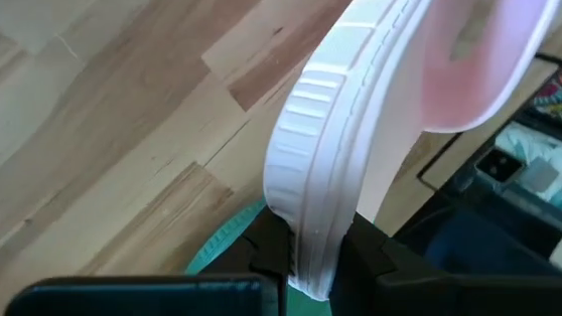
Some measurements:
[INFO] estimated depth of point <190, 45>: 0.151 m
[INFO] point <168, 47> depth: 0.146 m
[INFO] more distant: point <190, 257> or point <348, 174>: point <190, 257>
